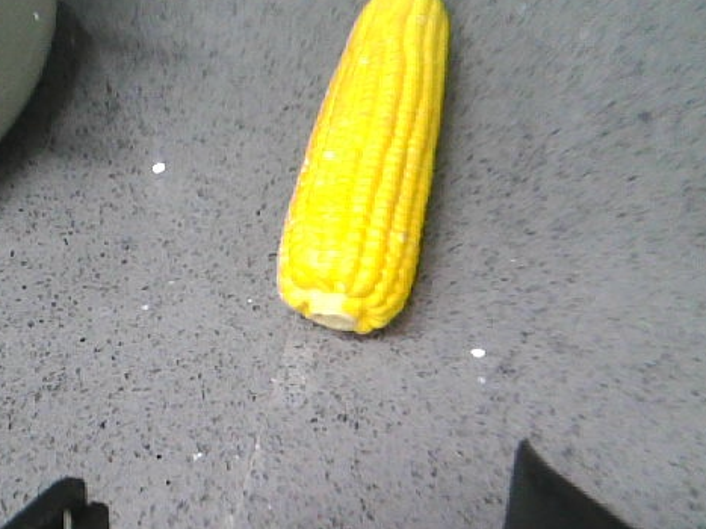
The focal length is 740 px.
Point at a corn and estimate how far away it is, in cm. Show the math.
Position in the image: (356, 216)
Edge pixels: (308, 141), (432, 162)
Size in the image = sqrt((432 - 308)^2 + (162 - 141)^2) = 126 px
True size: about 4.9 cm
Distance from the camera = focal length * true size / size in the image = 740 * 4.9 / 126 = 28.8 cm
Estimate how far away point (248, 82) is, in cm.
35.5
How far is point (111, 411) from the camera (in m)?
0.293
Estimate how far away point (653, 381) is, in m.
0.278
